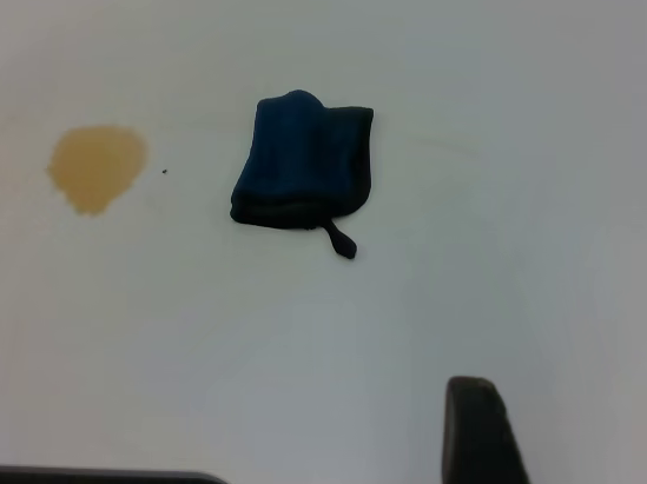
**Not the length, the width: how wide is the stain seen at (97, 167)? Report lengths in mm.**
roughly 80 mm

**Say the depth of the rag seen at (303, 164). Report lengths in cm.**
roughly 56.6 cm

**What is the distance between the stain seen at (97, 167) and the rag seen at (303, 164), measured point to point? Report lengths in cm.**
roughly 17.8 cm

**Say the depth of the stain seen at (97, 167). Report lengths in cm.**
roughly 60.4 cm

